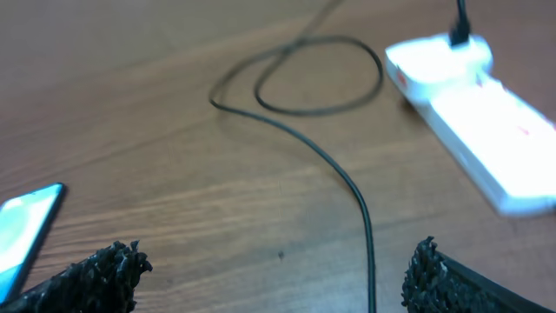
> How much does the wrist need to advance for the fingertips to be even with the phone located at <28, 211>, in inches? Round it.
7
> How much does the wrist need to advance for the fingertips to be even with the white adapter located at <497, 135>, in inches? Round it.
5
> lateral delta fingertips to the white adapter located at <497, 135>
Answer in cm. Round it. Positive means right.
+16
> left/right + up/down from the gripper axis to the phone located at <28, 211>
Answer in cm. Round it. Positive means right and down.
[-27, +11]
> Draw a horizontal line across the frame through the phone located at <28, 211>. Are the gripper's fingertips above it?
no
